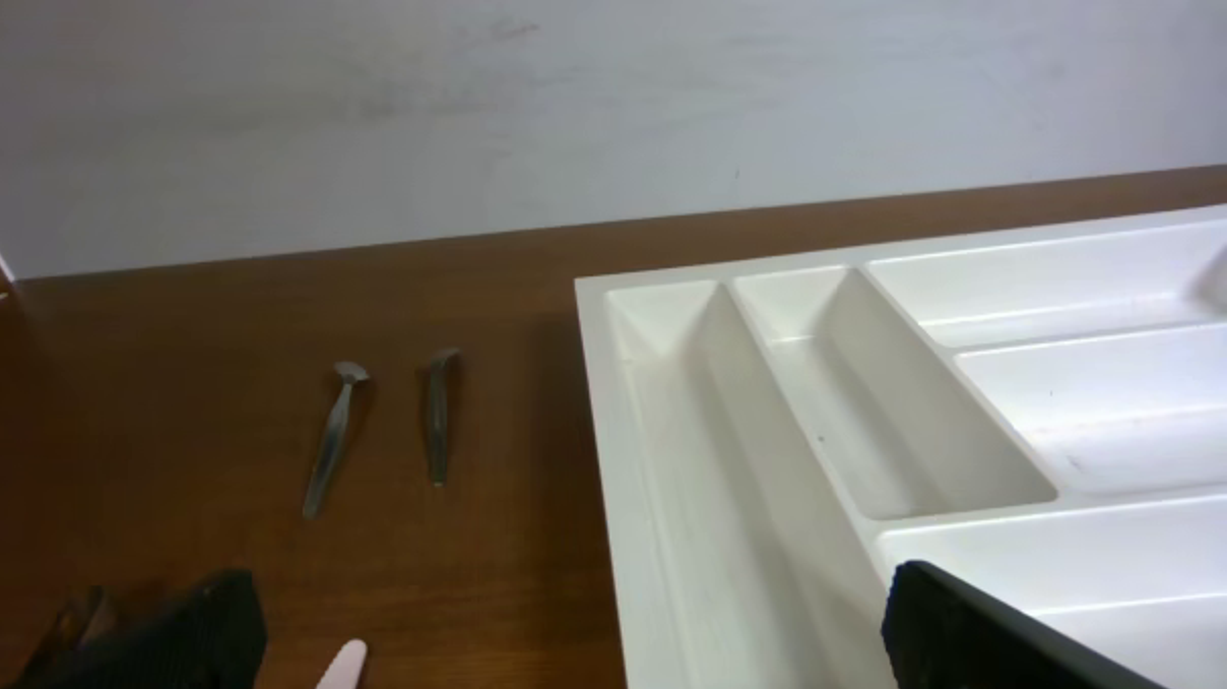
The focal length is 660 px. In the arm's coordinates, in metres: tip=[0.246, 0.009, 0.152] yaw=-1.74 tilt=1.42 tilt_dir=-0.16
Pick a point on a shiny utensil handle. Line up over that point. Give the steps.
Shiny utensil handle: at (336, 427)
Going straight down, the gripper lands: below the picture
Error right in the picture ~ -0.162 m
Error up in the picture ~ 0.246 m
Picture right, in the arm's axes = (cos(yaw), sin(yaw)) = (cos(-1.74), sin(-1.74)) = (-0.168, -0.986)
Picture up, in the arm's axes = (-sin(yaw), cos(yaw)) = (0.986, -0.168)
Move = error right * picture right + error up * picture up = -0.162 * (-0.168, -0.986) + 0.246 * (0.986, -0.168) = (0.270, 0.118) m
Target = tip + move = (0.246, 0.009) + (0.270, 0.118) = (0.516, 0.127) m
Distance to move = sqrt(0.270**2 + 0.118**2) = 0.295 m
Lined up before moving (within 0.02 m)? 0.295 >= 0.02, so no
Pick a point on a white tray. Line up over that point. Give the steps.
White tray: at (939, 399)
Going straight down, the gripper lands: below the picture
Error right in the picture ~ 0.166 m
Error up in the picture ~ 0.199 m
Picture right, in the arm's axes = (cos(yaw), sin(yaw)) = (cos(-1.74), sin(-1.74)) = (-0.168, -0.986)
Picture up, in the arm's axes = (-sin(yaw), cos(yaw)) = (0.986, -0.168)
Move = error right * picture right + error up * picture up = 0.166 * (-0.168, -0.986) + 0.199 * (0.986, -0.168) = (0.168, -0.197) m
Target = tip + move = (0.246, 0.009) + (0.168, -0.197) = (0.414, -0.188) m
Distance to move = sqrt(0.168**2 + (-0.197)**2) = 0.259 m
Lined up before moving (within 0.02 m)? 0.259 >= 0.02, so no
